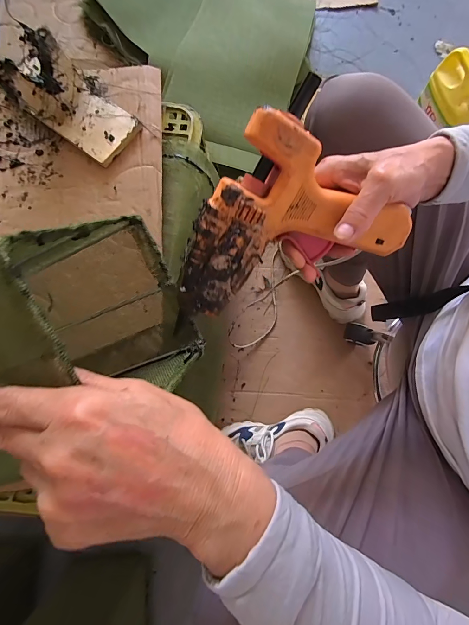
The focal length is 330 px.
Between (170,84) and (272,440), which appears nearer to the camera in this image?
(272,440)

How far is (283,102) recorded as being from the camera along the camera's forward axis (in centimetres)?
75.1

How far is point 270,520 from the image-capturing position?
0.618ft

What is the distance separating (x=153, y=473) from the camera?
0.566 ft

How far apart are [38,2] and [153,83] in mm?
828

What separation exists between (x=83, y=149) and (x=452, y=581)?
61.9 cm

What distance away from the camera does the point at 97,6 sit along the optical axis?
0.792m

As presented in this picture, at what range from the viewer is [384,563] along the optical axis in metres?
0.281

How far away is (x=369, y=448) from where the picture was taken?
0.357 m

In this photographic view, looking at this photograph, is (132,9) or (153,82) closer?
(153,82)

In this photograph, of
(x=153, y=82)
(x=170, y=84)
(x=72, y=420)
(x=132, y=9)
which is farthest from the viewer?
(x=132, y=9)

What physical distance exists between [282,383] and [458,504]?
412mm

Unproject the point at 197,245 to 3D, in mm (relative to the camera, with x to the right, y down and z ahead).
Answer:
(-25, -50, 232)

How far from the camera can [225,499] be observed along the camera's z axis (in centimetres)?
18.4

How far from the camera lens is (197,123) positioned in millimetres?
489

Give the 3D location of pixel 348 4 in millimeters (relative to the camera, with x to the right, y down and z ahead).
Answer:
(331, -895, 825)

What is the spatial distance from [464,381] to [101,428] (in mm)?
305

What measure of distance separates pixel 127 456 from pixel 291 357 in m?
0.591

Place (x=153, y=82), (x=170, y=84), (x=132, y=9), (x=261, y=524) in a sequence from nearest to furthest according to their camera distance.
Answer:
(x=261, y=524) < (x=153, y=82) < (x=170, y=84) < (x=132, y=9)

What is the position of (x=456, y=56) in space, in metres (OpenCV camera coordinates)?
(0.449, -0.520, 0.567)

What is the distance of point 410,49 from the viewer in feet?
2.621

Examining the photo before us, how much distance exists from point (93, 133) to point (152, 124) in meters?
0.080

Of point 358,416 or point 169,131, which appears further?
point 358,416
